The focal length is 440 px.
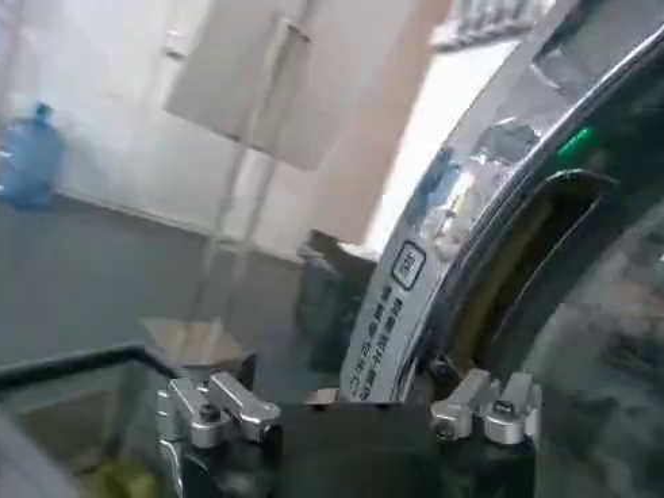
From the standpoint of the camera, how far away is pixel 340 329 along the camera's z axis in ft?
5.24

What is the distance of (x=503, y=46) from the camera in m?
1.50

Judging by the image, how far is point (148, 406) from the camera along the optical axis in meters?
0.77

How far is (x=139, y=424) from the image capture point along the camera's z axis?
75.1 cm

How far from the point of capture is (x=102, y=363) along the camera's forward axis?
75.7cm

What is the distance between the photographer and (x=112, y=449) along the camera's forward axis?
2.336ft

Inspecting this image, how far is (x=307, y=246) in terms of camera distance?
1.75 meters

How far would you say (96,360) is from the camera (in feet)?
2.47
